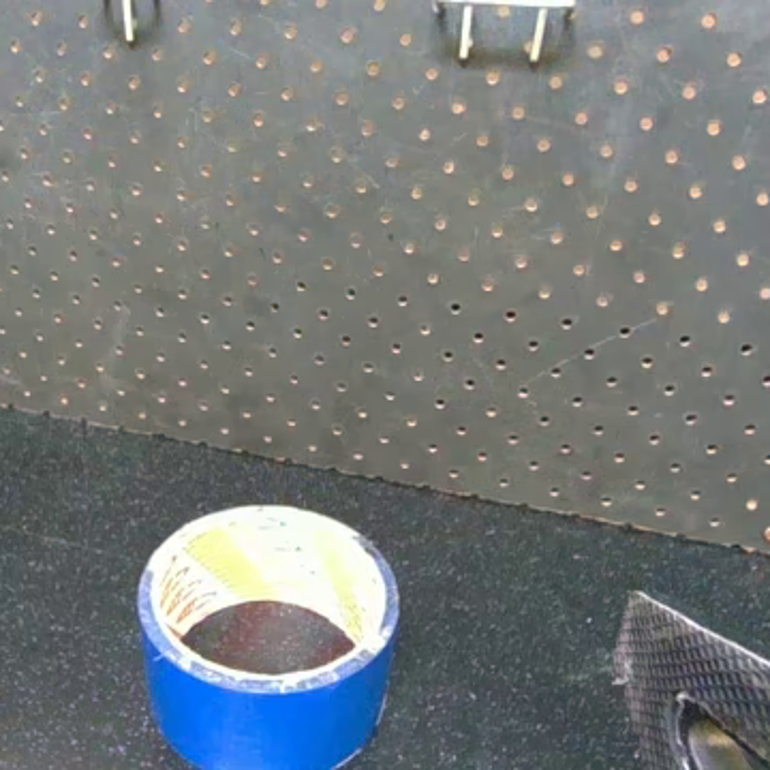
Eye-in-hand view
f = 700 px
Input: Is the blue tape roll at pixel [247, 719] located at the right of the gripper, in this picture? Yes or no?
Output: no
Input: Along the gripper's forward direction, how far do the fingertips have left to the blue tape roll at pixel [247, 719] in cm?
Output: approx. 7.4 cm
